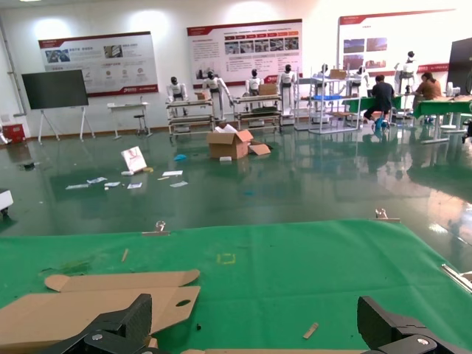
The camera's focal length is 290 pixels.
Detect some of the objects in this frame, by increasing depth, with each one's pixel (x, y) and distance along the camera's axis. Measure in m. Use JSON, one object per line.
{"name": "open cardboard box", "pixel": [32, 323], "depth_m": 0.429}
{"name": "brown cardboard box flap", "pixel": [59, 282], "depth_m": 0.572}
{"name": "white desk", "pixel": [6, 199], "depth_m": 2.741}
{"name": "white paper bag", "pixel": [133, 157], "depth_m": 3.987}
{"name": "brown cardboard box flap", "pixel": [214, 137], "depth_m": 4.382}
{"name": "brown cardboard box flap", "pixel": [245, 136], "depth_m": 4.395}
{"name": "brown cardboard box flap", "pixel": [262, 149], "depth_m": 4.776}
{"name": "black display screen", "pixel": [65, 88], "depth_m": 6.424}
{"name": "red box", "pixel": [15, 133], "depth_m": 6.512}
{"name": "white humanoid robot", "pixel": [361, 74], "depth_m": 6.530}
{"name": "white humanoid robot", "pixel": [405, 74], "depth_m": 6.548}
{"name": "white wall poster", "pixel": [119, 64], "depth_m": 6.639}
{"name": "white humanoid robot", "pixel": [286, 81], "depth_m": 6.950}
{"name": "white humanoid robot", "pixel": [177, 91], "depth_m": 6.965}
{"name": "white humanoid robot", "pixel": [252, 85], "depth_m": 6.966}
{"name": "white humanoid robot", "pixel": [216, 85], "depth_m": 6.994}
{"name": "white desk", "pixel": [141, 106], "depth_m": 7.065}

